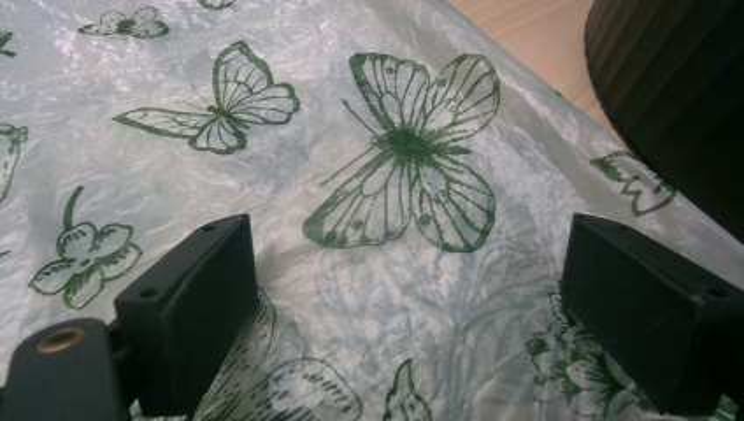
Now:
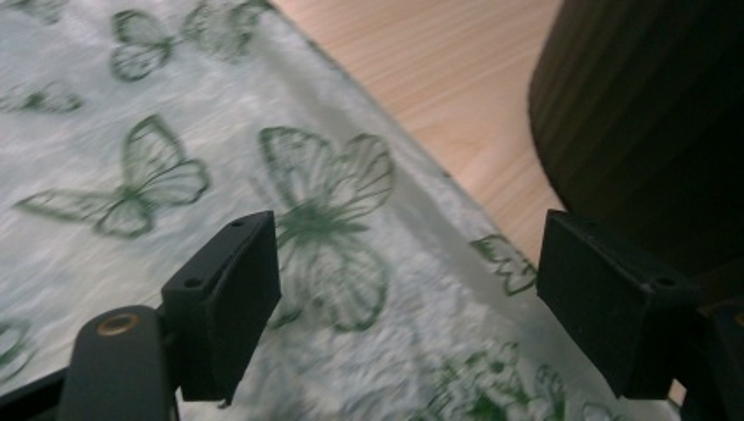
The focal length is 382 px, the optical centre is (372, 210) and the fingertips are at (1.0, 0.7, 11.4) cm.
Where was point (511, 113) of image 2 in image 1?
[567, 53]
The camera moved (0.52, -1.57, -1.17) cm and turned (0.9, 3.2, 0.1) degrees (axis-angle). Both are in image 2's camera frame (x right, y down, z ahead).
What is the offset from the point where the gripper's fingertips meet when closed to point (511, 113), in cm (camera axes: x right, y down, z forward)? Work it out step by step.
Match in image 1: (567, 53)
Lens distortion: small
Corrected for the turn = (567, 53) rotated by (-0.9, -3.2, -0.1) degrees = (539, 64)
Disparity in y = 64 - 113 = -49 px
Pixels from centre = 64 - 210 = -146 px
Depth = (focal length * move down - pixels from centre * move ahead) / disparity = (382 * (-1.57) - (-146) * (-1.17)) / (-49) = (-599.74 - 170.82) / (-49) = -770.56 / (-49) = 15.7 cm
Right of the camera = (x - centre x) * depth / focal length = (511 - 372) * 15.7 / 382 = 5.7 cm
Down from the camera = (y - centre y) * depth / focal length = (113 - 210) * 15.7 / 382 = -4.0 cm
Offset = (right, down, depth) - fingertips = (5.7, -4.0, 15.7) - (1.0, 0.7, 11.4) = (4.7, -4.7, 4.3) cm
Between the fingers? no
